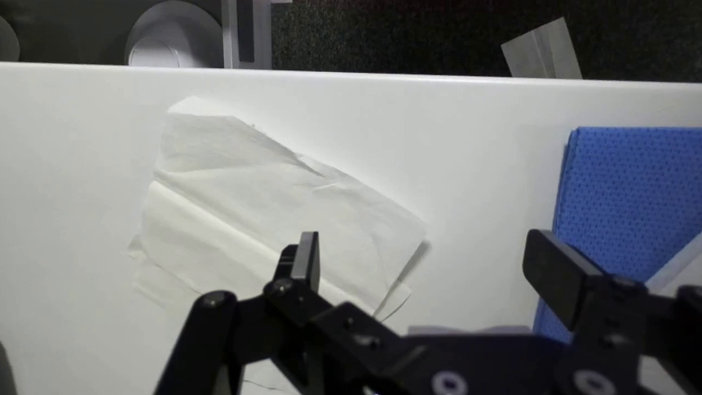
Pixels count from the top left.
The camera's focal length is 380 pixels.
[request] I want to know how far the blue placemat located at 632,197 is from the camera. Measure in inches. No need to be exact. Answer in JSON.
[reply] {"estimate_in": 9}
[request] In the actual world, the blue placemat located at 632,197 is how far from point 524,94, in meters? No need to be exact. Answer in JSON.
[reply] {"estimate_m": 0.08}
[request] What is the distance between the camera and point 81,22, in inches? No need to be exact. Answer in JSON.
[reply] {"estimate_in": 20}
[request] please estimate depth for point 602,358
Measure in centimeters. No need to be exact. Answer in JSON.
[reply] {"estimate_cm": 8}
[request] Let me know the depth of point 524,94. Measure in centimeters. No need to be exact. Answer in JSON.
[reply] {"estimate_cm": 22}
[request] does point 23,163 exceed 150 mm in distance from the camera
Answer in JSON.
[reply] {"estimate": true}
